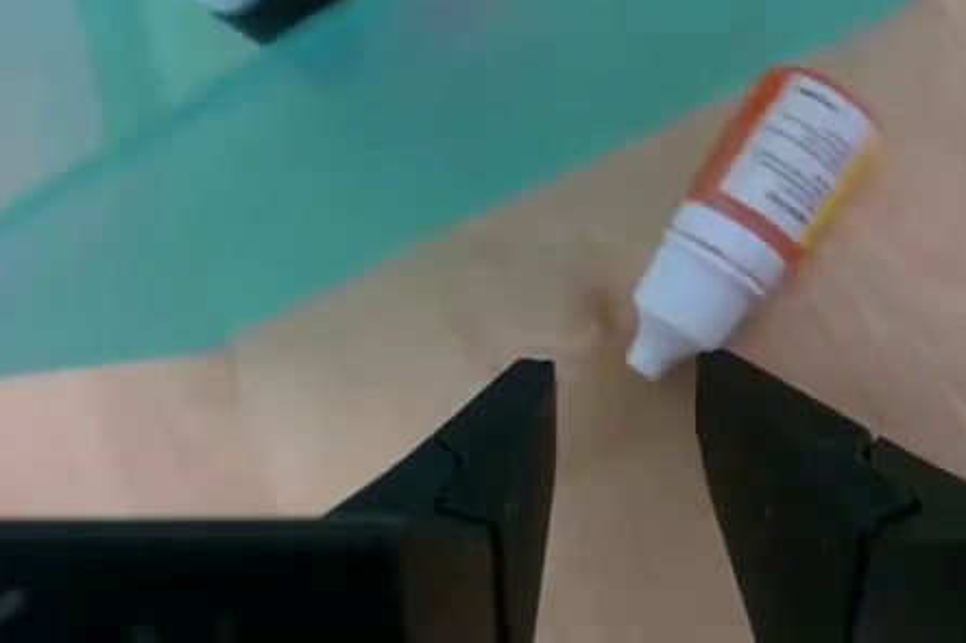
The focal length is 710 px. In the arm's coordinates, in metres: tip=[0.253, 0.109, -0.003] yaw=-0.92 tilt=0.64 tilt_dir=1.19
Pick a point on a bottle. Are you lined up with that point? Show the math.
Bottle: at (797, 144)
Spot straight below the gripper: (629, 373)
Gap right in the picture ≈ 0.027 m
Gap up in the picture ≈ 0.034 m
Picture right, in the arm's axes = (cos(yaw), sin(yaw)) = (cos(-0.92), sin(-0.92)) = (0.606, -0.796)
Picture up, in the arm's axes = (-sin(yaw), cos(yaw)) = (0.796, 0.606)
Move = gap right · picture right + gap up · picture up = 0.027 · (0.606, -0.796) + 0.034 · (0.796, 0.606) = (0.043, -0.001) m
Goal = tip + move = (0.253, 0.109) + (0.043, -0.001) = (0.296, 0.108) m
Length of the move = √(0.043² + (-0.001)²) = 0.043 m
Lined up (within 0.02 m)? 0.043 ≥ 0.02, so no
